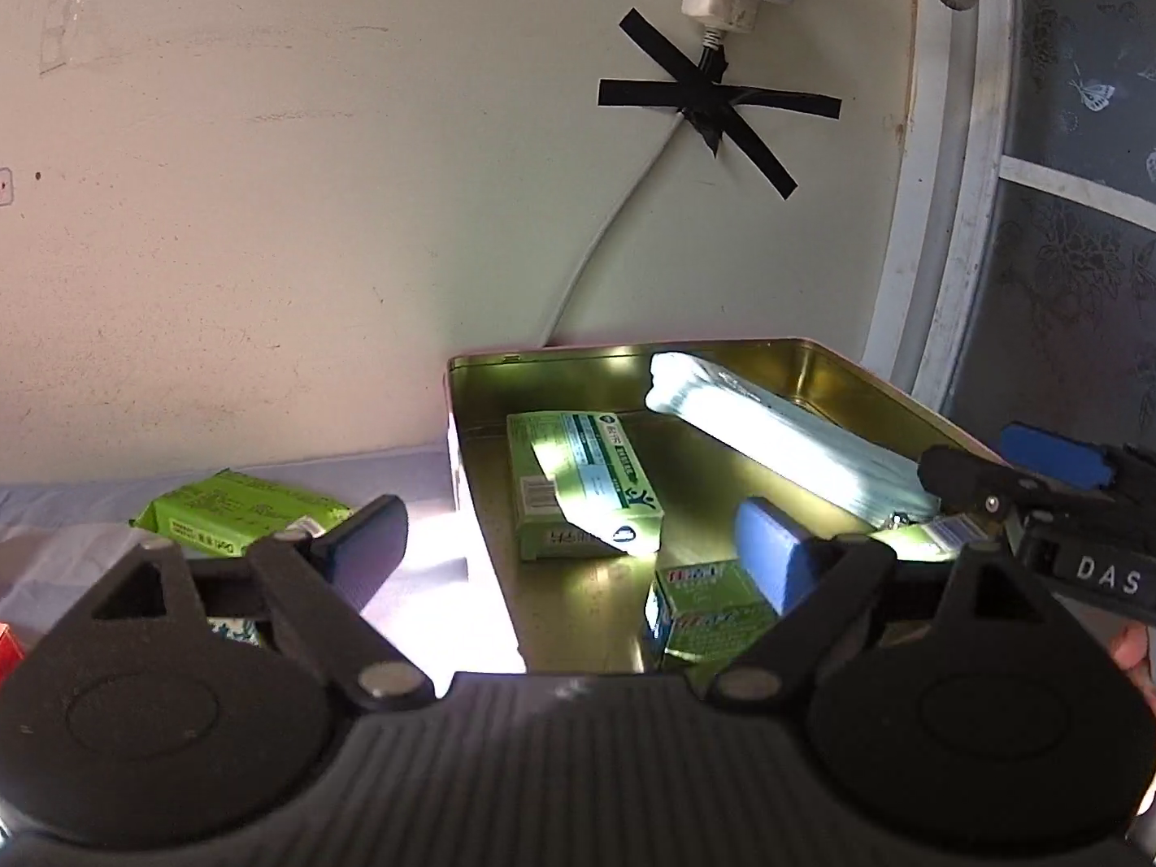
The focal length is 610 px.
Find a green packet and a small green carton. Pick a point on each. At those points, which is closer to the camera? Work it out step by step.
Green packet: at (220, 513), depth ≈ 28.3 cm
Small green carton: at (582, 492), depth ≈ 34.0 cm
Depths: 28.3 < 34.0
Answer: green packet
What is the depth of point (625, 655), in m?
0.263
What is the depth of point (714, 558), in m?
0.332
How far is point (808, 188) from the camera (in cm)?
49.0
